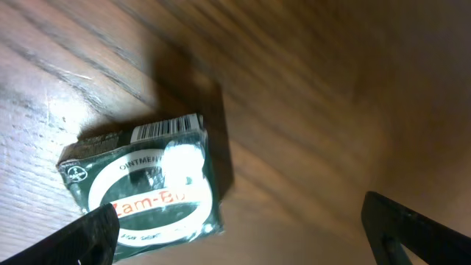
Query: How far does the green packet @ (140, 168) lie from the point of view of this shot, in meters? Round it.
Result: ~0.10 m
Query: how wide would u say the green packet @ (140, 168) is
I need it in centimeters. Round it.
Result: ~6 cm
